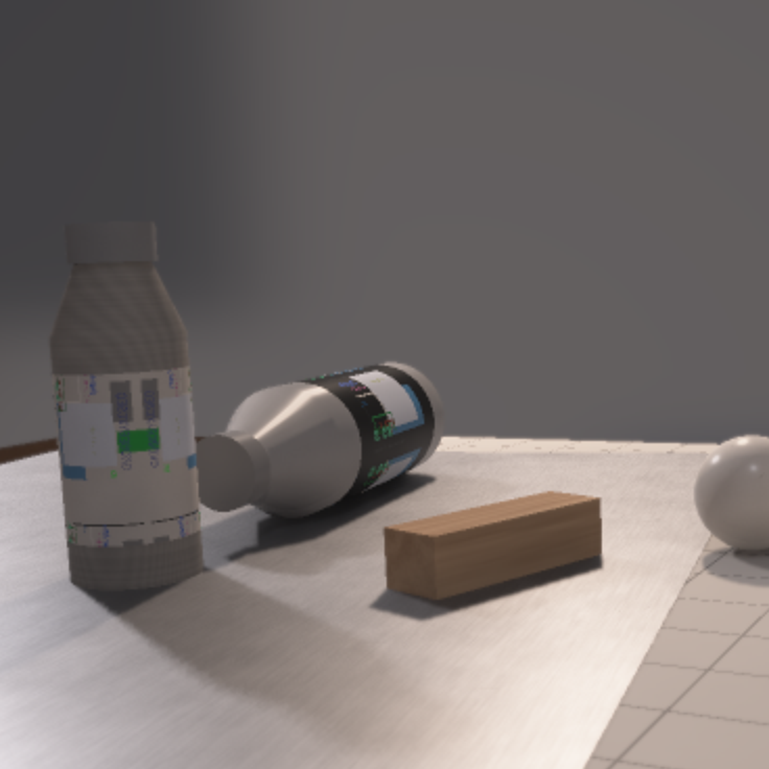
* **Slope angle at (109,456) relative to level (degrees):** 90 deg
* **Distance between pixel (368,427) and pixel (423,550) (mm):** 162 mm
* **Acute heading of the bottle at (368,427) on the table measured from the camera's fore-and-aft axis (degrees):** 23 deg
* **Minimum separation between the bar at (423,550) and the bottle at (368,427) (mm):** 89 mm
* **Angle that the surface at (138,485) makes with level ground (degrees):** 90 deg
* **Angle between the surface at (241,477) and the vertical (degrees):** 0 deg
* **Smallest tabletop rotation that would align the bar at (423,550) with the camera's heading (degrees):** 50 deg
